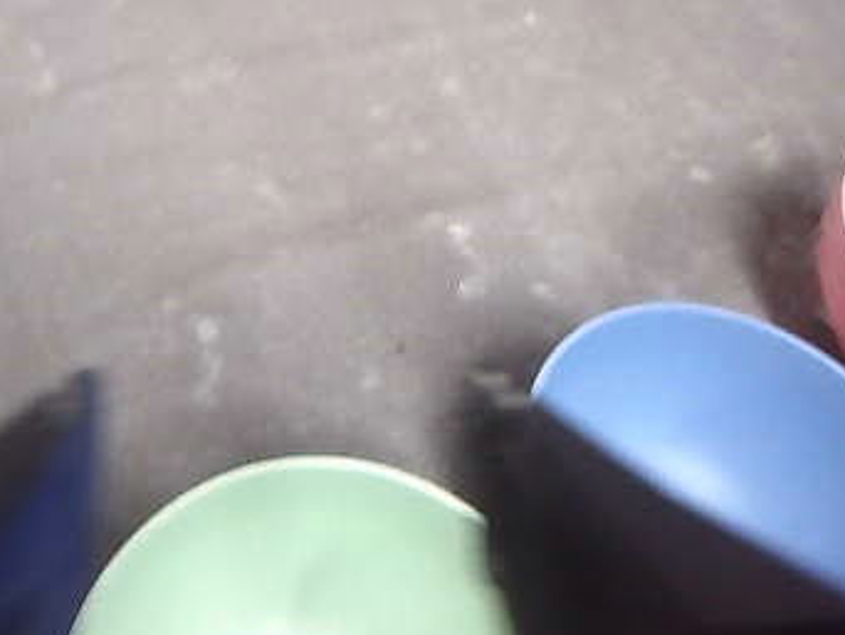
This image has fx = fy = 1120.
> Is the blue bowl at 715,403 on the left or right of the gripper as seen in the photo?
Right
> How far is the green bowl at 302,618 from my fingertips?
277 mm
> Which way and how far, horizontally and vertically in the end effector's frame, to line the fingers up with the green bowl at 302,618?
Right: 6 mm and down: 202 mm
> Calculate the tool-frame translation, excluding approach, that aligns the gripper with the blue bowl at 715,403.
Right: 162 mm and down: 157 mm
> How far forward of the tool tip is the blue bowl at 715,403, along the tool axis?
253 mm
